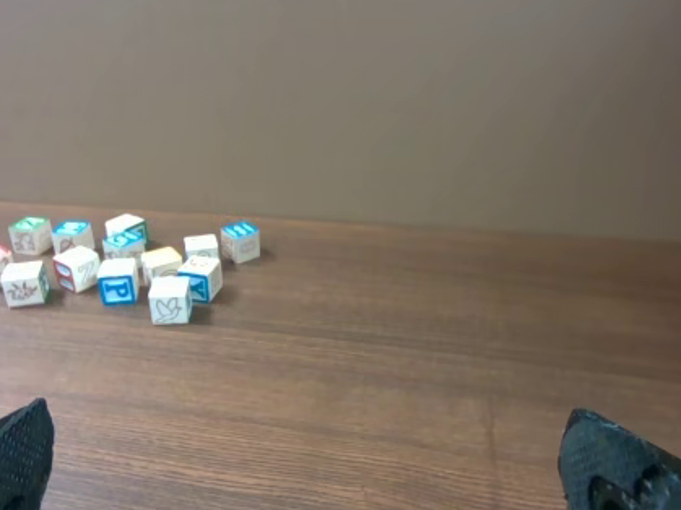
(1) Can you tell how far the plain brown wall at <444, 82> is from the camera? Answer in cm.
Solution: 55.1
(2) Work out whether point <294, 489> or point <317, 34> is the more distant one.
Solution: point <317, 34>
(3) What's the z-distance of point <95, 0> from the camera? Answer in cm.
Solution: 54.0
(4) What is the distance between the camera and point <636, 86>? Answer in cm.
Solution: 53.8
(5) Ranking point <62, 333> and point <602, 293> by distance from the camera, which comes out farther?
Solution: point <602, 293>
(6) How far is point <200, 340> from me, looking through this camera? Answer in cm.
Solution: 41.6
